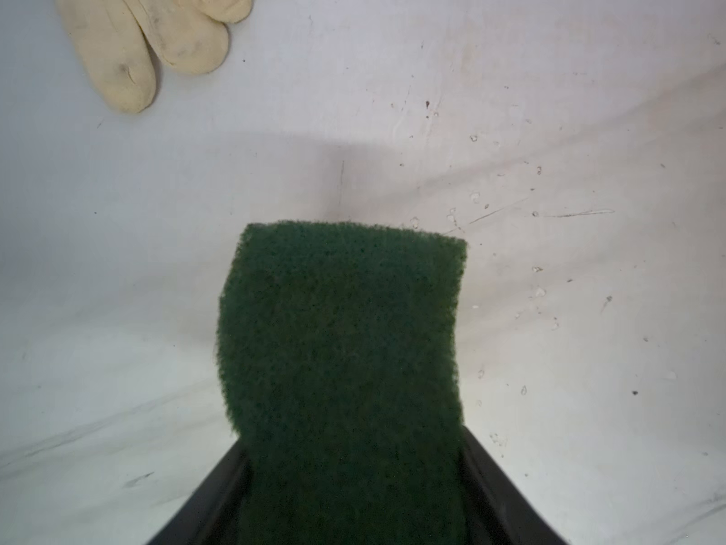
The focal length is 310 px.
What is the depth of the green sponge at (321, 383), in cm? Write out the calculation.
Actual size ≈ 6.4 cm
Opposite edges: (222, 383), (456, 383)
Size in pixels = 456 - 222 = 234 px
Depth = focal length × actual size / size in pixels = 310 × 6.4 / 234 = 8.5 cm
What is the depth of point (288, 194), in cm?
16.8
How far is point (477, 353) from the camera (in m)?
0.15
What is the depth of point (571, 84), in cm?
16.2
